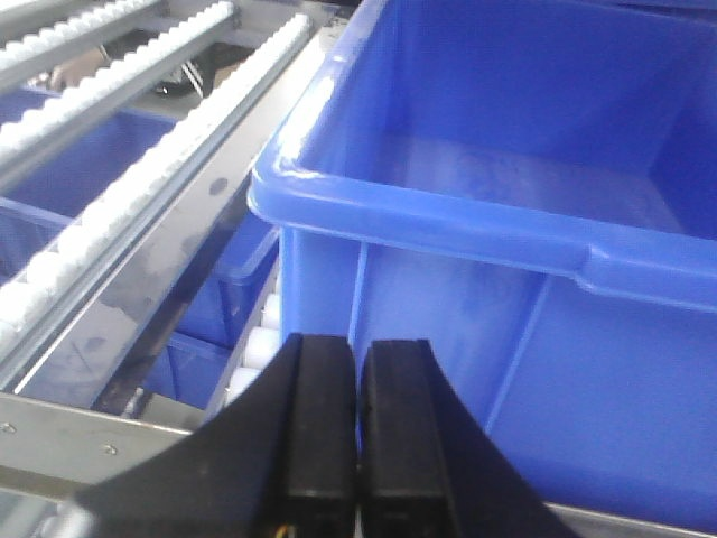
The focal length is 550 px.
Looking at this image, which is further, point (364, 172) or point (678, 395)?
point (364, 172)

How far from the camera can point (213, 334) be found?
2.456ft

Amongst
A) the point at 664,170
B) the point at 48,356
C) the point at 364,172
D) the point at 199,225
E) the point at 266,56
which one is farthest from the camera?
the point at 266,56

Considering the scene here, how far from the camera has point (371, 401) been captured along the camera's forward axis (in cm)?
9.4

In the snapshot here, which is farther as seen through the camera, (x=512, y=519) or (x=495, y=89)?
(x=495, y=89)

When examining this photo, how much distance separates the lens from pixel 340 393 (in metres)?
0.097

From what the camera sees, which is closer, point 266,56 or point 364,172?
point 364,172

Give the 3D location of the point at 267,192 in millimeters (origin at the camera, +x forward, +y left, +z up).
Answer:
(193, 27, 18)

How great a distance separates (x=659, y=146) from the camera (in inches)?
24.14

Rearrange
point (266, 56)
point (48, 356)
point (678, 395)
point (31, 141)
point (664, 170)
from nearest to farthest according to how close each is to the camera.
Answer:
point (678, 395)
point (48, 356)
point (31, 141)
point (664, 170)
point (266, 56)

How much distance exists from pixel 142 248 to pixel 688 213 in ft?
1.630

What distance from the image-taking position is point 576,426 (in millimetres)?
249

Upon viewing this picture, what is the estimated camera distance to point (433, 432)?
87 mm

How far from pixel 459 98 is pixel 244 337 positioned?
1.273ft

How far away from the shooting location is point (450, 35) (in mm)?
574

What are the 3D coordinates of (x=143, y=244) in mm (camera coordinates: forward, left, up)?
(381, 137, 0)

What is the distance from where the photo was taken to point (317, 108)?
0.255 metres

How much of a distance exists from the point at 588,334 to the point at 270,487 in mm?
179

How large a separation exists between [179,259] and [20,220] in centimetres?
49.8

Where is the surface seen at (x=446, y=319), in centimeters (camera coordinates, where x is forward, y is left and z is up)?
(22.7, -4.2, -3.1)

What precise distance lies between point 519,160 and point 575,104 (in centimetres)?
8.1

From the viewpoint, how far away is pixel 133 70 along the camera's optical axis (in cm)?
72.3

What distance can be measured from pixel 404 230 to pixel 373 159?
0.387 meters
